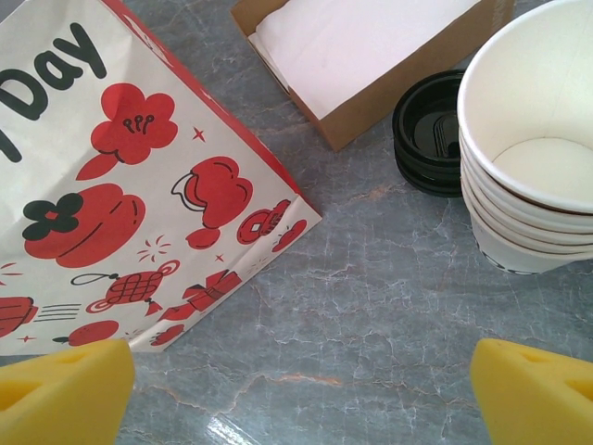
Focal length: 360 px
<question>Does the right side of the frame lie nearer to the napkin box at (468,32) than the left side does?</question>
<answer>yes</answer>
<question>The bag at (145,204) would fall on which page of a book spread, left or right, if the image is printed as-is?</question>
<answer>left</answer>
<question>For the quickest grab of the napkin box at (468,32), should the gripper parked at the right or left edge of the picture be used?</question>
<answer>right</answer>
